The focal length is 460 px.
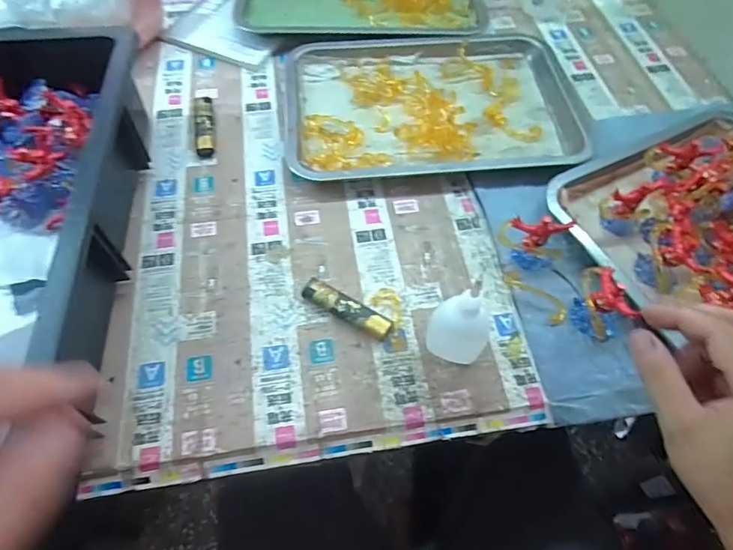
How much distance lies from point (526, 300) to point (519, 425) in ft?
0.341

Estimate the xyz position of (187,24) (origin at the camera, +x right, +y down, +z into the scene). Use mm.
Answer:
(-222, -312, 577)

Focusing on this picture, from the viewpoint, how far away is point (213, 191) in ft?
1.479

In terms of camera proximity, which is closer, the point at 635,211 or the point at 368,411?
the point at 368,411

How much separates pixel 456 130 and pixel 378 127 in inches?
3.22

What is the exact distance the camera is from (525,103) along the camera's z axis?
51.8 cm

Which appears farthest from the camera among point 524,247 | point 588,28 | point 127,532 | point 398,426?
point 127,532

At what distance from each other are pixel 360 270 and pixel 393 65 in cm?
27.1

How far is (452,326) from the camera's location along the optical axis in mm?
334

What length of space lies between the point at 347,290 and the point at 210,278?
0.391 feet

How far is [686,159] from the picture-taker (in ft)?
1.422

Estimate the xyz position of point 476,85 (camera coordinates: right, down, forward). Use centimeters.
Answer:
(12.6, -21.8, 53.3)

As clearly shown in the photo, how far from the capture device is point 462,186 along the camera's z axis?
46.0 cm

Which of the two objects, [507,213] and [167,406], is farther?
[507,213]

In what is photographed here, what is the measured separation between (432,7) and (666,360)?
511 mm

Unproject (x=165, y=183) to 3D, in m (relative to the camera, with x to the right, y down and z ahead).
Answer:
(-0.196, -0.089, 0.452)

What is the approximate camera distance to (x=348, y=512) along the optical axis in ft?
1.502

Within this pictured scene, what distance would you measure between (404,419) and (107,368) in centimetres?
23.0

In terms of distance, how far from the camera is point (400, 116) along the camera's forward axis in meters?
0.492

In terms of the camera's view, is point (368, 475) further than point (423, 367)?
Yes

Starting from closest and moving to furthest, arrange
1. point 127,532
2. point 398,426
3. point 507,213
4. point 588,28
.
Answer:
point 398,426 < point 507,213 < point 588,28 < point 127,532

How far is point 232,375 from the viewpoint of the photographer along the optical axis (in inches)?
14.20

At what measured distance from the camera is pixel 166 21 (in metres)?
0.581
